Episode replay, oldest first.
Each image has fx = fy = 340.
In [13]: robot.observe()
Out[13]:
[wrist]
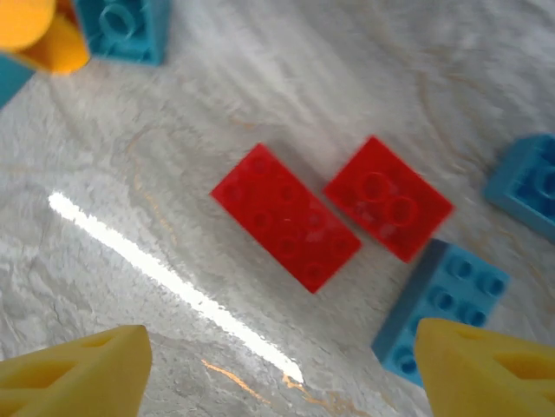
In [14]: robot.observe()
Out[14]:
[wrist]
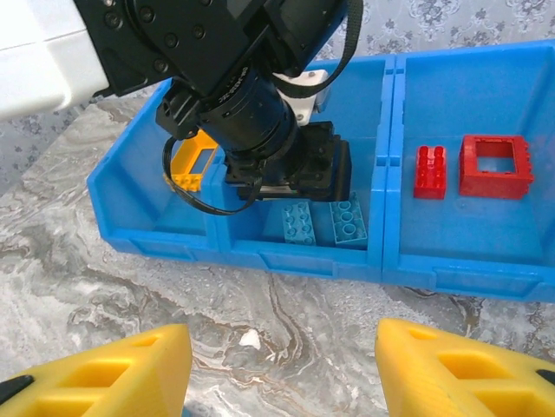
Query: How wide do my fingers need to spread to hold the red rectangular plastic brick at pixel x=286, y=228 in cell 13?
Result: Around 3.1 cm, I'd say.
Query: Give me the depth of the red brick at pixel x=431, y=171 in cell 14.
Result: It's 37.1 cm away.
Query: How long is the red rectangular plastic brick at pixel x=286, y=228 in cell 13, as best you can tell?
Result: It comes to about 6.3 cm.
